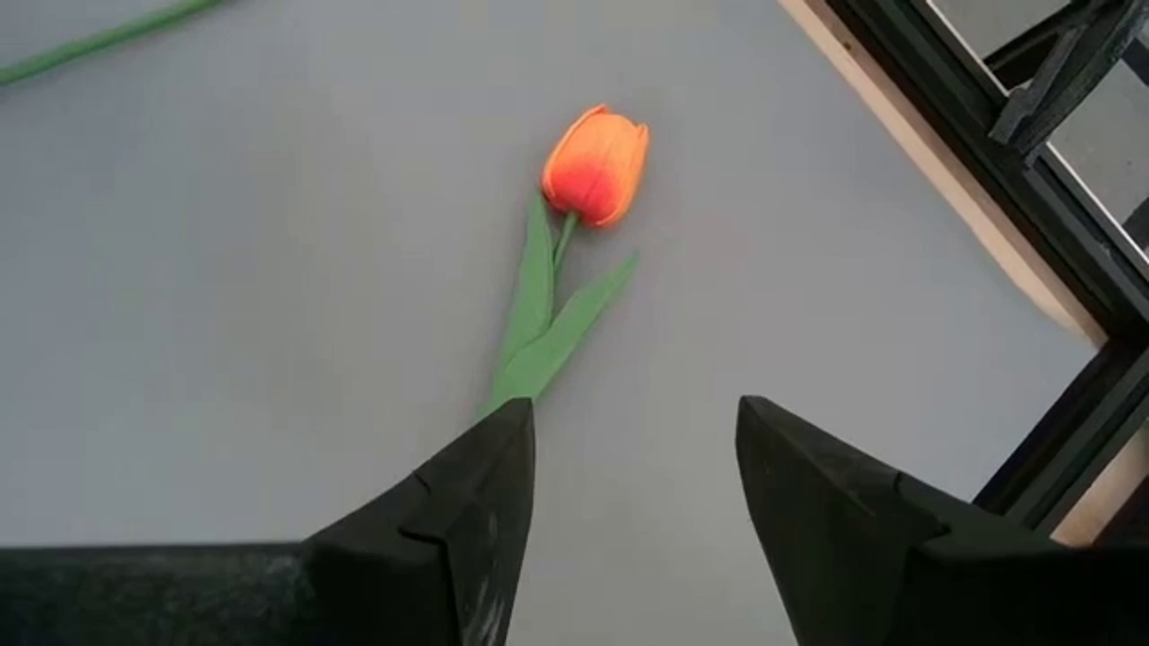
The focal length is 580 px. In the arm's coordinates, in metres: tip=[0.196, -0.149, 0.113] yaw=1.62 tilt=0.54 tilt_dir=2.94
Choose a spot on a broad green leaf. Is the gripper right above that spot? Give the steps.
Broad green leaf: at (535, 365)
Spot straight below the gripper: (567, 420)
Gap right in the image ≈ -0.012 m
Gap up in the image ≈ 0.021 m
Image right, in the arm's axes = (cos(yaw), sin(yaw)) = (cos(1.62), sin(1.62)) = (-0.049, 0.999)
Image up, in the arm's axes = (-sin(yaw), cos(yaw)) = (-0.999, -0.049)
Move = gap right · image right + gap up · image up = -0.012 · (-0.049, 0.999) + 0.021 · (-0.999, -0.049) = (-0.020, -0.013) m
New position = tip + move = (0.196, -0.149) + (-0.020, -0.013) = (0.176, -0.162) m
Distance to move = √((-0.020)² + (-0.013)²) = 0.024 m
Lined up (within 0.02 m)? 0.024 ≥ 0.02, so no
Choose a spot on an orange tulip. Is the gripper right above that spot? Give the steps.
Orange tulip: at (593, 171)
Spot straight below the gripper: (567, 420)
Gap right in the image ≈ 0.006 m
Gap up in the image ≈ 0.090 m
Image right, in the arm's axes = (cos(yaw), sin(yaw)) = (cos(1.62), sin(1.62)) = (-0.049, 0.999)
Image up, in the arm's axes = (-sin(yaw), cos(yaw)) = (-0.999, -0.049)
Move = gap right · image right + gap up · image up = 0.006 · (-0.049, 0.999) + 0.090 · (-0.999, -0.049) = (-0.090, 0.002) m
New position = tip + move = (0.196, -0.149) + (-0.090, 0.002) = (0.106, -0.147) m
Distance to move = √((-0.090)² + 0.002²) = 0.090 m
Lined up (within 0.02 m)? 0.090 ≥ 0.02, so no
